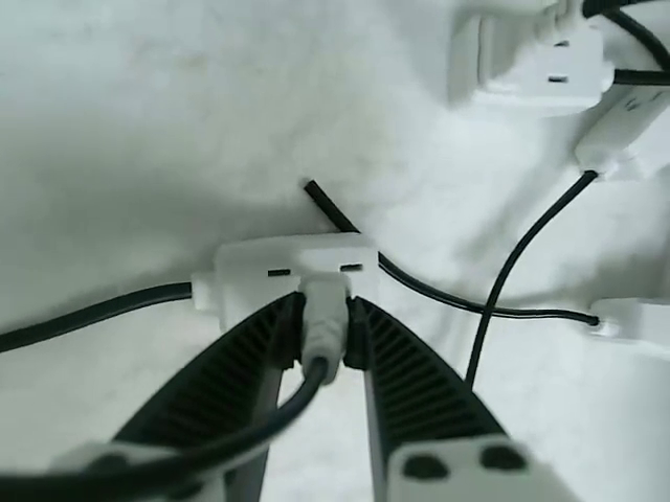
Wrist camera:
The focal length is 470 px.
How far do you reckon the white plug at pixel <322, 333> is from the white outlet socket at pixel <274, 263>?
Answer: 3.9 centimeters.
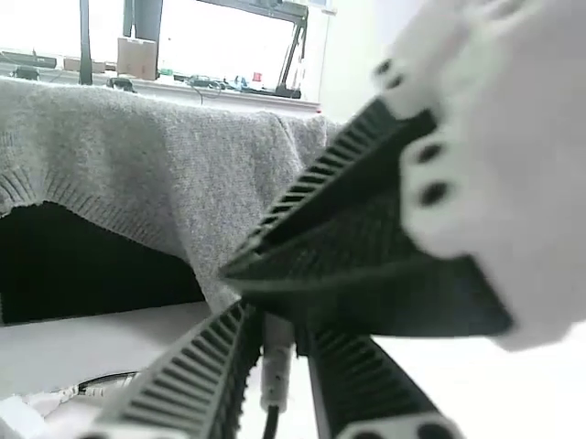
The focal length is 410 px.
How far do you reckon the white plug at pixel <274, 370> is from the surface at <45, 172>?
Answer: 36.1 centimeters.
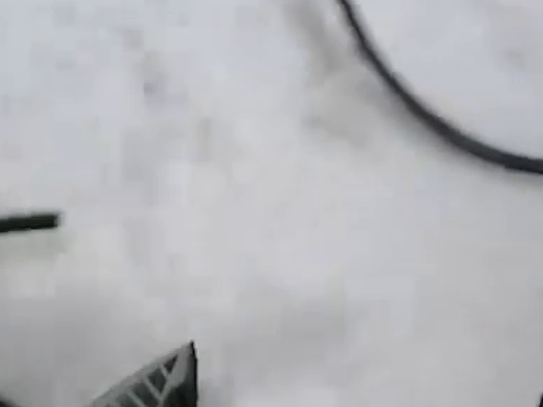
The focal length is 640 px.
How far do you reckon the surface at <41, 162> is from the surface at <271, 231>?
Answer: 6.2 centimeters.
